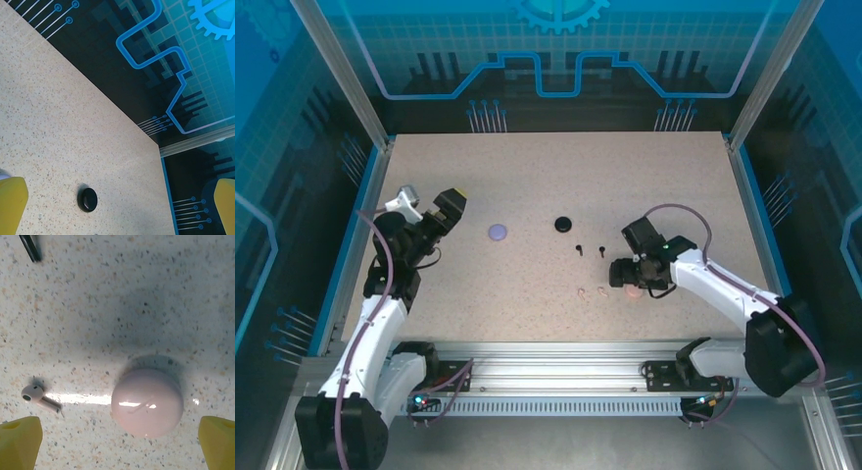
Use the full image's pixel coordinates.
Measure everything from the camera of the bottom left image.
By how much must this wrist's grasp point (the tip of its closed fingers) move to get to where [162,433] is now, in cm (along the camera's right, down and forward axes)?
(3.0, 2.0, 3.9)

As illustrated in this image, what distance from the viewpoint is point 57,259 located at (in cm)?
13.1

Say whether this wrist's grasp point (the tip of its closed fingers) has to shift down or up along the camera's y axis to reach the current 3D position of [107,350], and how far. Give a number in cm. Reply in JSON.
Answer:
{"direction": "up", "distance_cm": 3.7}

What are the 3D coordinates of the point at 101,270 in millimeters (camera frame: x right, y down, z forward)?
(-10, -55, 129)

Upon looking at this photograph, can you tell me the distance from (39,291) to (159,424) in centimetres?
12.6

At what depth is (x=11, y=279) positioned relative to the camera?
5.42 inches

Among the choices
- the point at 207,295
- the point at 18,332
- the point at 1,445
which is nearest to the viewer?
the point at 1,445

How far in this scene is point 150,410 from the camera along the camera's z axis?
0.128m

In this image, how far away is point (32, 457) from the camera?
85mm

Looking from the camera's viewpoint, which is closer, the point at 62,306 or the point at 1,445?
the point at 1,445

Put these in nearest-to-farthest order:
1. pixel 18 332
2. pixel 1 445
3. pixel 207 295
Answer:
pixel 1 445 < pixel 207 295 < pixel 18 332

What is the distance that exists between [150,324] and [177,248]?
0.050 meters

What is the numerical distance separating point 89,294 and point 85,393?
74 millimetres

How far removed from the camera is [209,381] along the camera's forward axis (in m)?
0.136

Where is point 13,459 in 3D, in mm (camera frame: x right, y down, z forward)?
(-39, 40, 71)

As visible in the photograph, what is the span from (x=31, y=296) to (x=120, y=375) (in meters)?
0.086

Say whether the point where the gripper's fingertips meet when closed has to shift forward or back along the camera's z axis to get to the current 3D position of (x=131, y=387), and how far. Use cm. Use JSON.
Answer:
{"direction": "forward", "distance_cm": 3.8}

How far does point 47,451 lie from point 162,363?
0.124 meters

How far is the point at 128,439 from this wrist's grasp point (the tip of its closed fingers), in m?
0.069

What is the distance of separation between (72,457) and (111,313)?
12.6 centimetres

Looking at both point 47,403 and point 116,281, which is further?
point 47,403

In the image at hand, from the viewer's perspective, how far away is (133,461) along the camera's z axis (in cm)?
15.6

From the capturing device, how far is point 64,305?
137mm

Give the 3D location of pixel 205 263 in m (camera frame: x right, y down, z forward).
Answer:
(0.056, -0.056, 0.121)

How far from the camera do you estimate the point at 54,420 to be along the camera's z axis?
157 mm

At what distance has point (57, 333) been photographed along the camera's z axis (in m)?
0.142

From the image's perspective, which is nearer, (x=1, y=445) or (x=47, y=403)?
(x=1, y=445)
